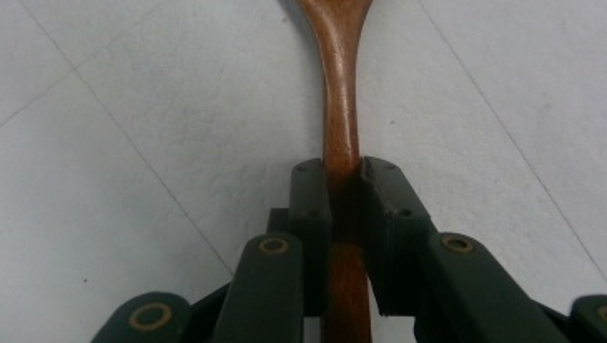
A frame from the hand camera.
The spot at pixel (366,192) sits 0.082 meters from the camera.
The spot at pixel (42,193) sits 0.112 meters from the camera.
The spot at pixel (168,185) sits 0.111 meters from the camera.
The spot at pixel (459,250) sits 0.065 meters from the camera.
